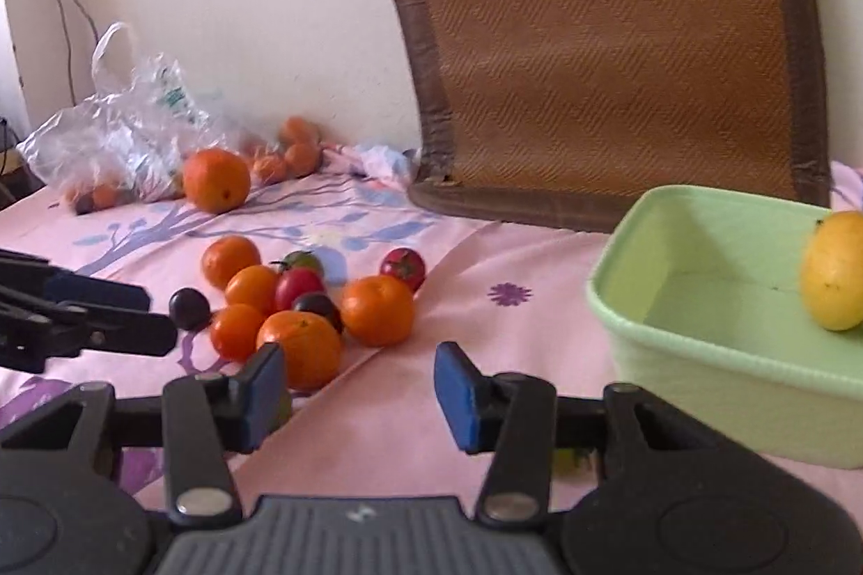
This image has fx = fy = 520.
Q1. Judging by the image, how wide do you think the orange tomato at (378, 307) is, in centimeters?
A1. Looks like 3.7 centimetres.

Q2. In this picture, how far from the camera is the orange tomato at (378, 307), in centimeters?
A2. Approximately 25.5 centimetres.

